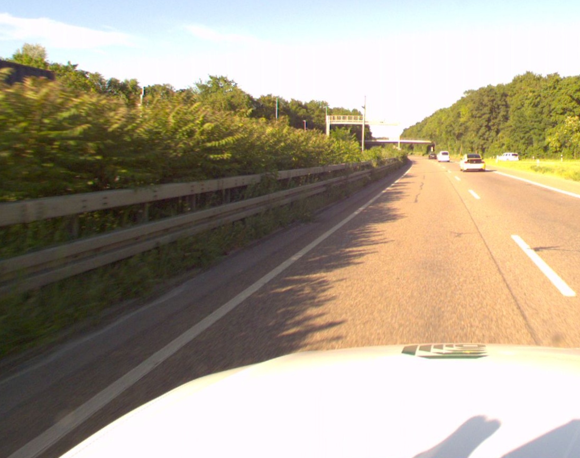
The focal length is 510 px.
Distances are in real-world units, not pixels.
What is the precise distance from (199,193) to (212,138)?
6.00 ft

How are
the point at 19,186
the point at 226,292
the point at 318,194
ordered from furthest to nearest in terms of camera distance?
the point at 318,194, the point at 226,292, the point at 19,186

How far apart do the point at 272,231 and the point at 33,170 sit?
5453mm

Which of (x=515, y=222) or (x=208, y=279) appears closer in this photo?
(x=208, y=279)

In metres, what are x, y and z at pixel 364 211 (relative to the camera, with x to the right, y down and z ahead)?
(2.05, -0.45, 13.98)

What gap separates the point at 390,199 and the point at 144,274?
1186 centimetres

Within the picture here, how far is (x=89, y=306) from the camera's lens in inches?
222

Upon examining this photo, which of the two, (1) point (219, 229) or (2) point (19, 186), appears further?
(1) point (219, 229)

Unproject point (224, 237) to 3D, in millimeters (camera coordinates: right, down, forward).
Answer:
(-891, 95, 8613)

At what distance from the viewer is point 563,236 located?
333 inches

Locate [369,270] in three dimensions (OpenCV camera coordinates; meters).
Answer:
(1.09, 0.54, 6.93)

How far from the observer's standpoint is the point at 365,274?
6761 millimetres

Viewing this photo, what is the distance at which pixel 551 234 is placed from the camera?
8765 mm

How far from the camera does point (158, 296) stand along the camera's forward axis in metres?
6.57

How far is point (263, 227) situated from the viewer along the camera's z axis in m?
9.85

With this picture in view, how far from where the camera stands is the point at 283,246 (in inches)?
366

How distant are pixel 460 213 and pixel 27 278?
31.2 feet

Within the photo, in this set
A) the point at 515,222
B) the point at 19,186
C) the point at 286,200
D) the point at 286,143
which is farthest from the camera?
the point at 286,143

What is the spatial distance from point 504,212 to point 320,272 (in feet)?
23.3

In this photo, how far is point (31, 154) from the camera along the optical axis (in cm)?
624

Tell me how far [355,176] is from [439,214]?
963cm

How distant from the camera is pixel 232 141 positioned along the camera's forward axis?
8.69 m

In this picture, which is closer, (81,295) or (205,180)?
(81,295)
